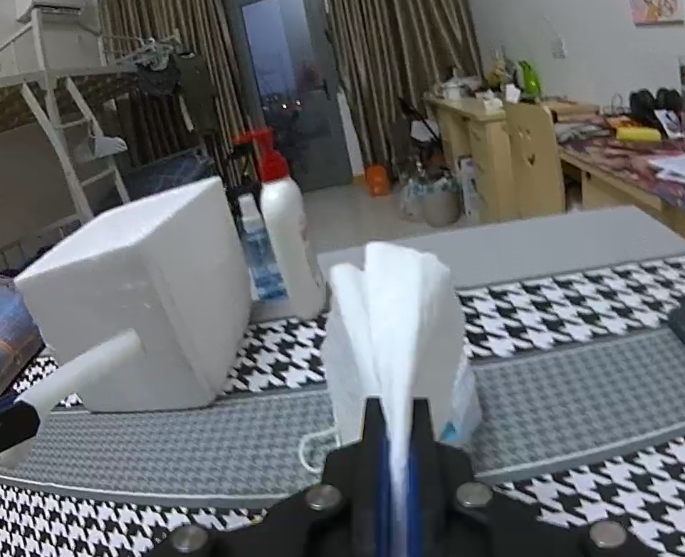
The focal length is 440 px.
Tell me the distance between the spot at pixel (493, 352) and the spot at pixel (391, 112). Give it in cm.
357.8 cm.
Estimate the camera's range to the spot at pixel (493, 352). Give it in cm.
34.0 cm.
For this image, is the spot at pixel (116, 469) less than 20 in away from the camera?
Yes.
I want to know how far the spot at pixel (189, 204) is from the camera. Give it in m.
0.372 m.
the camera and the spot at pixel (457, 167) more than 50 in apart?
Yes.
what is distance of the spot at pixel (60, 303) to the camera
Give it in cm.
32.3 cm.
